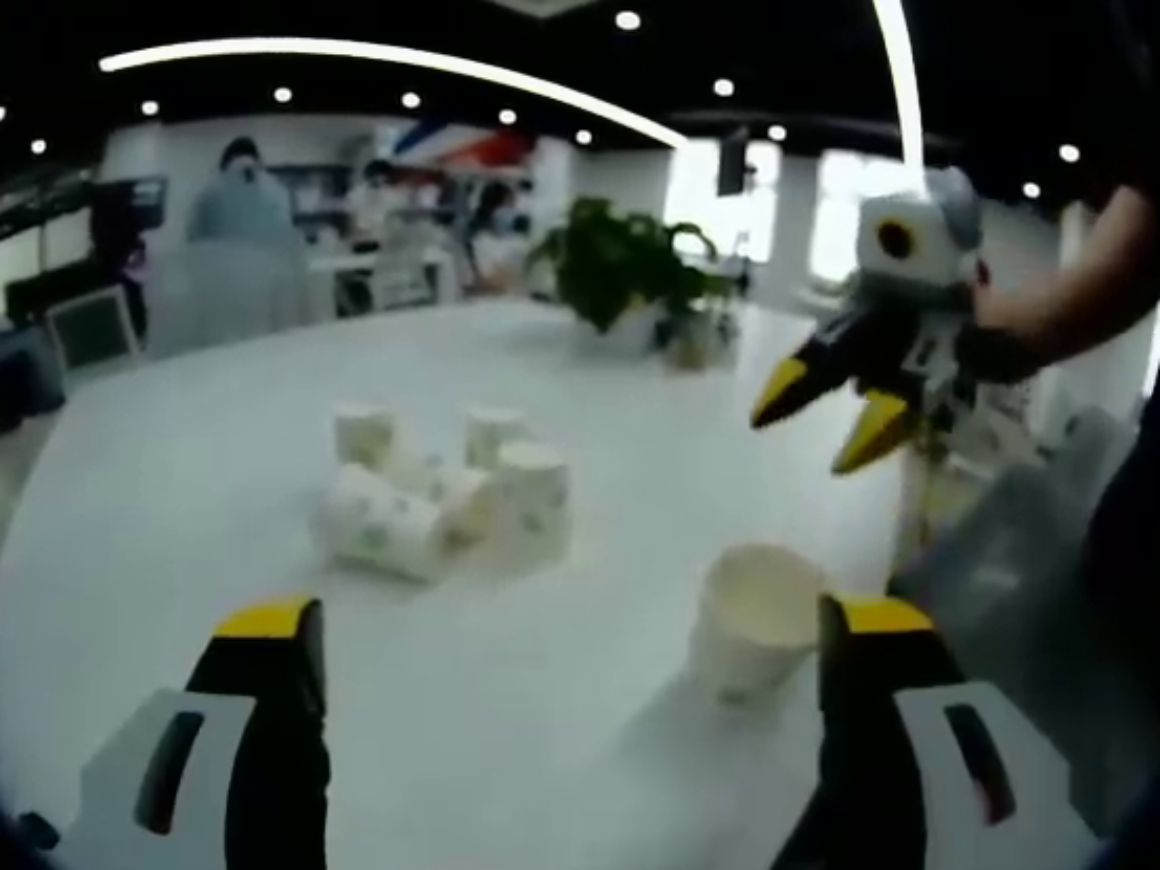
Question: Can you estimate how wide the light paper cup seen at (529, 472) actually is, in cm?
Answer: 4.9 cm

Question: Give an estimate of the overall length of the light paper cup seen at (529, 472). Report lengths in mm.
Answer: 89 mm

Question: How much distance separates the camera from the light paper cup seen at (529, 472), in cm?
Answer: 29.5 cm

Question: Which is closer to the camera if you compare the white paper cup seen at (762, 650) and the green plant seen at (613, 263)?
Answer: the white paper cup

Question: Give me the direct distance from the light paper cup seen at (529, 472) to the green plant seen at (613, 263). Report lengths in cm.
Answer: 53.6 cm

